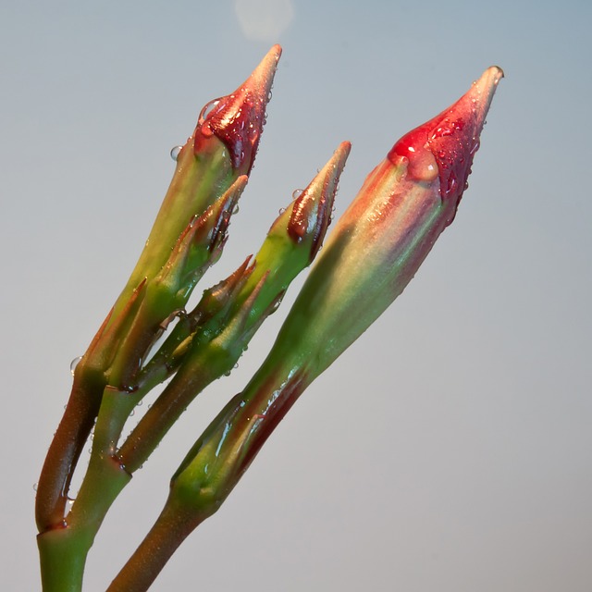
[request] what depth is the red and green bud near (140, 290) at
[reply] ~11 cm.
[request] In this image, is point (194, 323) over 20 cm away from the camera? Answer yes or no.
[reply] No.
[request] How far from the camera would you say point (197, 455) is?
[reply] ~11 cm.
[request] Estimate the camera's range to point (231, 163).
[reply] ~12 cm.
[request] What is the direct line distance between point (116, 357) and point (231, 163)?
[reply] ~2 cm.
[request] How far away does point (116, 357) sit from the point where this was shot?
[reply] ~11 cm.
